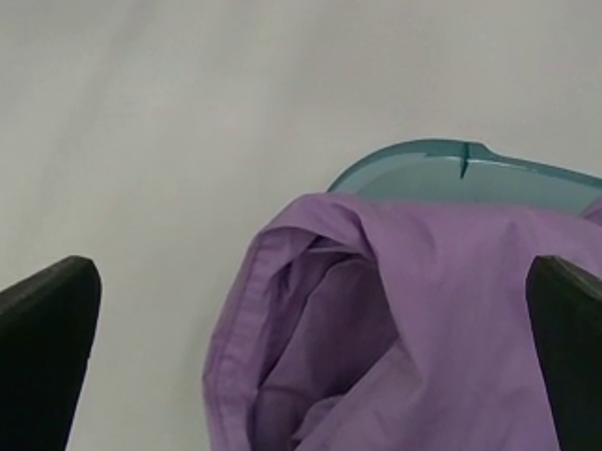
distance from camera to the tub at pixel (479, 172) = 419 mm
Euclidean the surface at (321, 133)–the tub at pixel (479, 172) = 139 mm
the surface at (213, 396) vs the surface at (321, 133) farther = the surface at (321, 133)
